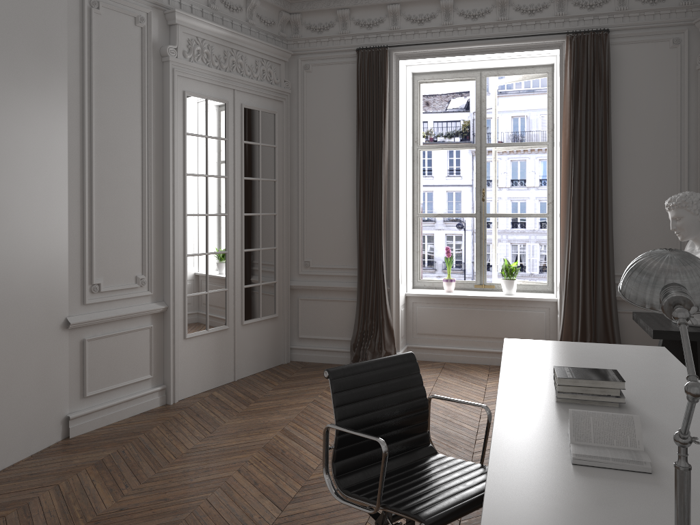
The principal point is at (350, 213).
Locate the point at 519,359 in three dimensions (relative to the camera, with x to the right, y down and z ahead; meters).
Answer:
(0.90, 0.77, 3.19)

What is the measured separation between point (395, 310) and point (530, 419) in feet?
11.9

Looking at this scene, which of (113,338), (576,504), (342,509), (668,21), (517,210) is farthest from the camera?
(517,210)

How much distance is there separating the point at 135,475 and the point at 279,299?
2.64m

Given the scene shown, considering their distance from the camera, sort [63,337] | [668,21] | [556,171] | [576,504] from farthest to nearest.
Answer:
1. [556,171]
2. [668,21]
3. [63,337]
4. [576,504]

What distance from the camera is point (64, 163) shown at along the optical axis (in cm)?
409

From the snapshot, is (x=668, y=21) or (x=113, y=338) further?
(x=668, y=21)

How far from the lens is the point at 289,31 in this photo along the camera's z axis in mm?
6177

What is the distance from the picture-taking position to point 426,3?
577 cm

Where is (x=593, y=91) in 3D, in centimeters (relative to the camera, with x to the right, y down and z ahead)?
(215, -108, 535)

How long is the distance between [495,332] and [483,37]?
286 centimetres

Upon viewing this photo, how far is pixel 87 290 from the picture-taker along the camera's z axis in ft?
13.9

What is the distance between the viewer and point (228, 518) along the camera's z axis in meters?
3.02

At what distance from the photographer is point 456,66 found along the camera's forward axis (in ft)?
20.4

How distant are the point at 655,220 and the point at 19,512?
5.10m

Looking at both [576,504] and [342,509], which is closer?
[576,504]

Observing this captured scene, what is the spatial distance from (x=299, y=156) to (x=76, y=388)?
3.02 m

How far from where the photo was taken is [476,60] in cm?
603

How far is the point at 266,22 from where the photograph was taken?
585 centimetres

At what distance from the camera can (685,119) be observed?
5212 mm

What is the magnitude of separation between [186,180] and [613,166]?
3714 mm

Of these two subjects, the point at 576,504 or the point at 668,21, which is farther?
the point at 668,21

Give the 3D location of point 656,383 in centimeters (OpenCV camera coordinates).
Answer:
(139, 78, 275)
